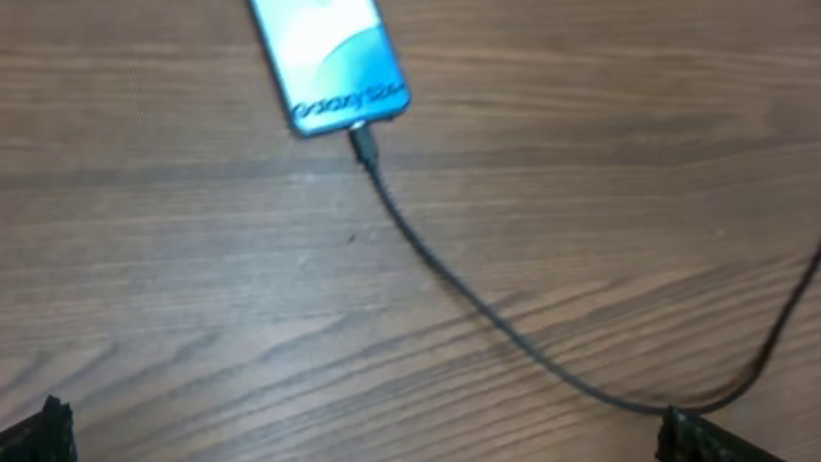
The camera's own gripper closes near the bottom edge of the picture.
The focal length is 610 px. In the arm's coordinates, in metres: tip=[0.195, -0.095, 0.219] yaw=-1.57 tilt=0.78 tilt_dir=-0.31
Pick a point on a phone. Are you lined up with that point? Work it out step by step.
Phone: at (340, 81)
Going straight down, the gripper lands at: (233, 410)
Error right in the picture ≈ 0.049 m
Error up in the picture ≈ 0.187 m
Picture right, in the arm's axes = (cos(yaw), sin(yaw)) = (cos(-1.57), sin(-1.57)) = (0.001, -1.000)
Picture up, in the arm's axes = (-sin(yaw), cos(yaw)) = (1.000, 0.001)
Move = error right × picture right + error up × picture up = 0.049 × (0.001, -1.000) + 0.187 × (1.000, 0.001) = (0.187, -0.049) m
Target = tip + move = (0.195, -0.095) + (0.187, -0.049) = (0.382, -0.144) m
Length of the move = √(0.187² + (-0.049)²) = 0.193 m
Lined up (within 0.02 m)? 0.193 ≥ 0.02, so no
